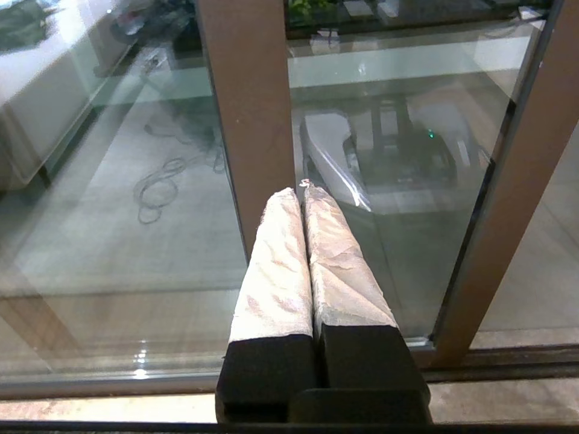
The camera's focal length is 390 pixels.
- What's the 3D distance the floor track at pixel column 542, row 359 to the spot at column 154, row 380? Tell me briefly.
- Straight line: 103.7 cm.
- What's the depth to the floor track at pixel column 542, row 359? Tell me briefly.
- Roughly 107.8 cm.
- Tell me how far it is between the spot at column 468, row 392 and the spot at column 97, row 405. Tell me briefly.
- Estimated: 99.7 cm.
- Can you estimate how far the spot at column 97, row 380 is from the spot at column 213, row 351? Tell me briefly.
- Around 35.6 cm, point to point.
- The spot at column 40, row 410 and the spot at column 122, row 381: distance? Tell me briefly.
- My estimate is 27.5 cm.
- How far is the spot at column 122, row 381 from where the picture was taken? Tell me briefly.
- The camera is 103.9 cm from the spot at column 122, row 381.
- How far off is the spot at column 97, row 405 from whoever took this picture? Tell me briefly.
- Its depth is about 106.0 cm.
